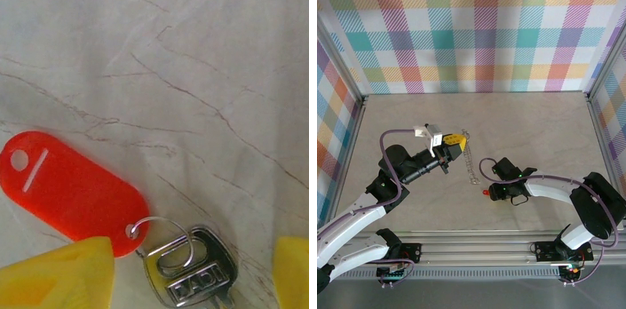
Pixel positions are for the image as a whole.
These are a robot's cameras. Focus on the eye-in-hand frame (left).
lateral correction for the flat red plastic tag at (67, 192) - Left.
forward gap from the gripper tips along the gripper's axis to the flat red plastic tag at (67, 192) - 0.012 metres.
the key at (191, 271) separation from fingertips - 0.007 metres.
